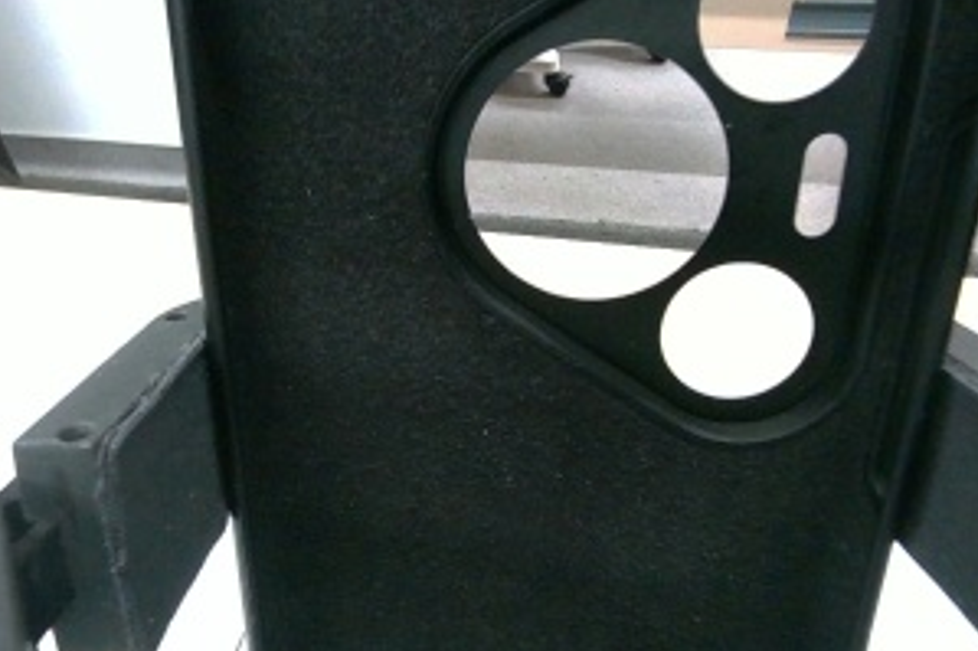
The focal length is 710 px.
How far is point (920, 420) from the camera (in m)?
0.07
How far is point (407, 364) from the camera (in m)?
0.08
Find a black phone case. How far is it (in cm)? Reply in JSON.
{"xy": [521, 511], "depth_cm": 8.1}
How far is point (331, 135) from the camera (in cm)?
7.0
